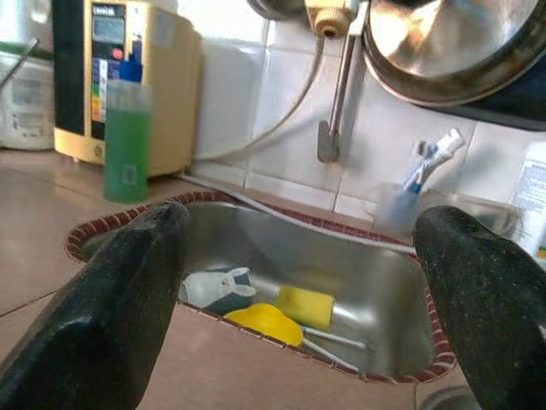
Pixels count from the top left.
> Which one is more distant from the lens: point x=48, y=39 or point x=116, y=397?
I think point x=48, y=39.
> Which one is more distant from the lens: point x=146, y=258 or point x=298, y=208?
I think point x=298, y=208.
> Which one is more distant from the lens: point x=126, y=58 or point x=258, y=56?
I think point x=258, y=56.
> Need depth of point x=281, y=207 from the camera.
I'd estimate 61.7 cm.
